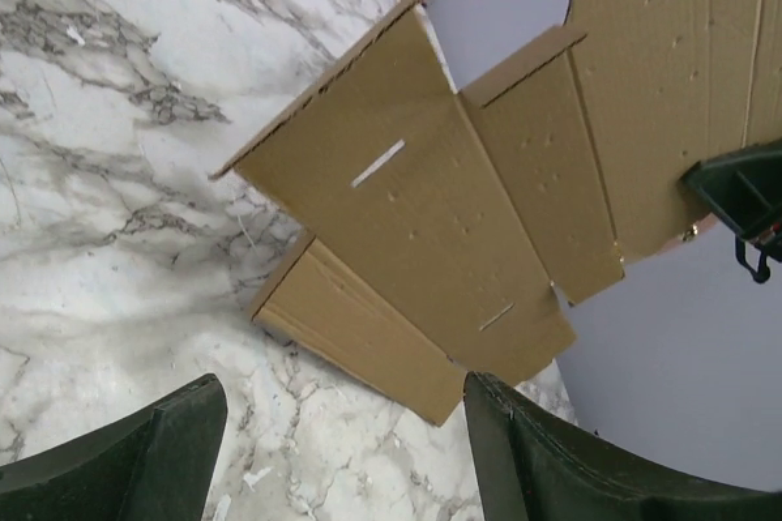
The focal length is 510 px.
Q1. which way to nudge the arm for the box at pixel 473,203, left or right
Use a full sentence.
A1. From the hand's current position, the box at pixel 473,203 is to the right.

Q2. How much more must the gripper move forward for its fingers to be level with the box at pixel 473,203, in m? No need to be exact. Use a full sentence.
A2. Measured along the approach axis, the fingertips are short of the box at pixel 473,203 by 0.13 m.

